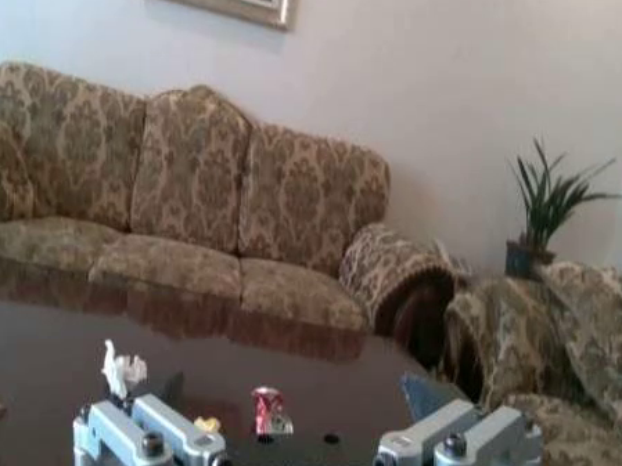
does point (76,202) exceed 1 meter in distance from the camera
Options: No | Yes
Yes

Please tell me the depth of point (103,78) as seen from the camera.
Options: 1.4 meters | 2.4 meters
2.4 meters

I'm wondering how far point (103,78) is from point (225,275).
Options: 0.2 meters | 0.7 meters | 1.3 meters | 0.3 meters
1.3 meters

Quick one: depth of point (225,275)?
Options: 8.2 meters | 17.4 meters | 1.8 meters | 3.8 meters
1.8 meters

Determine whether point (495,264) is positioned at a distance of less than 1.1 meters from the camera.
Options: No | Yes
No

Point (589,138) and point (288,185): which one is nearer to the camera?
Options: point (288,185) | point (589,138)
point (288,185)

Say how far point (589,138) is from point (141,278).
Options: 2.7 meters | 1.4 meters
2.7 meters

